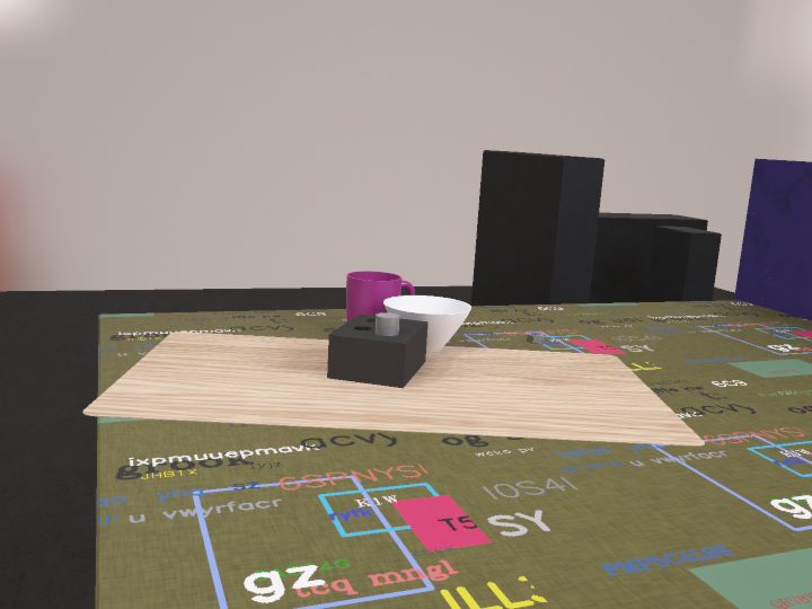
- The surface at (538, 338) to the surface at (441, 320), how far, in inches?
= 6.8
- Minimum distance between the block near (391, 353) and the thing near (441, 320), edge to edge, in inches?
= 0.3
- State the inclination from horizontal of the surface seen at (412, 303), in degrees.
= 63
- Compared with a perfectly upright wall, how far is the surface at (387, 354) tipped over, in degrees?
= 0
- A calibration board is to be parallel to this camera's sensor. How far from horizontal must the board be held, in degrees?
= 78
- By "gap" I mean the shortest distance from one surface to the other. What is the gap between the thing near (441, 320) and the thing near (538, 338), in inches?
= 4.1
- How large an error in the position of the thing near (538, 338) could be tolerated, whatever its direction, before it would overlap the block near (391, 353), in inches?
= 7.2
